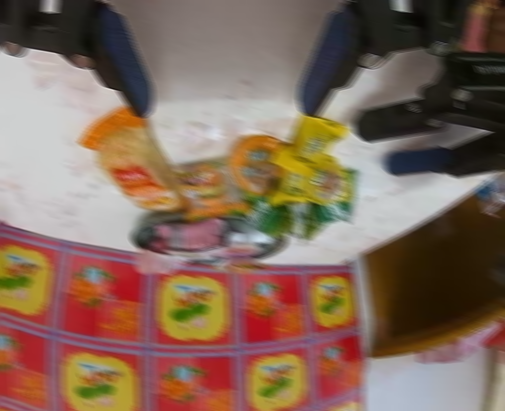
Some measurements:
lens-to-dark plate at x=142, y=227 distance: 24 cm
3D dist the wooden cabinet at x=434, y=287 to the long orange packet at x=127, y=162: 80 cm
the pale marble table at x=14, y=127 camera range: 12 cm
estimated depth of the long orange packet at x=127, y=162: 14 cm
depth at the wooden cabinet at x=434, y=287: 58 cm
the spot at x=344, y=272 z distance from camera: 56 cm
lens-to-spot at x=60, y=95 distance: 11 cm
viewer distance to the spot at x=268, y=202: 19 cm
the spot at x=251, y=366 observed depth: 38 cm
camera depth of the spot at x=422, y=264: 62 cm
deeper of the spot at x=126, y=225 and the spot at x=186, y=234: the spot at x=126, y=225
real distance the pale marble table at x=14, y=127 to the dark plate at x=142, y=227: 15 cm
